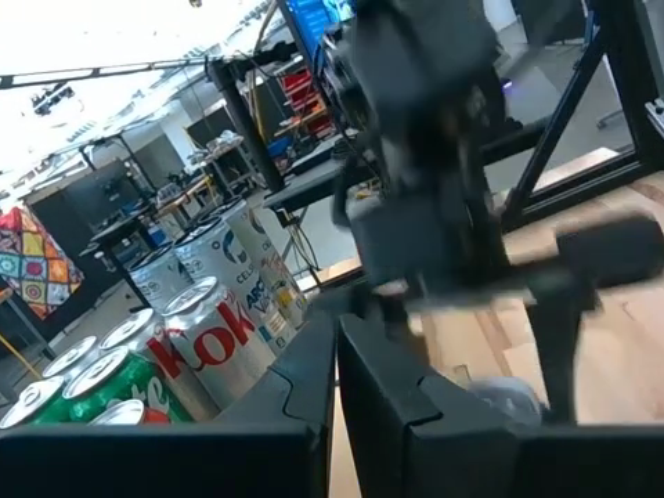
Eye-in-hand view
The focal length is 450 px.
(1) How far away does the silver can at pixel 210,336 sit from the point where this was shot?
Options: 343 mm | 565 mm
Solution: 343 mm
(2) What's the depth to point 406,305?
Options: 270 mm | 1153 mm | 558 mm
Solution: 270 mm
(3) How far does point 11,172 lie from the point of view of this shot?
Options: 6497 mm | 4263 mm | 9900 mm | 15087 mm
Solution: 4263 mm
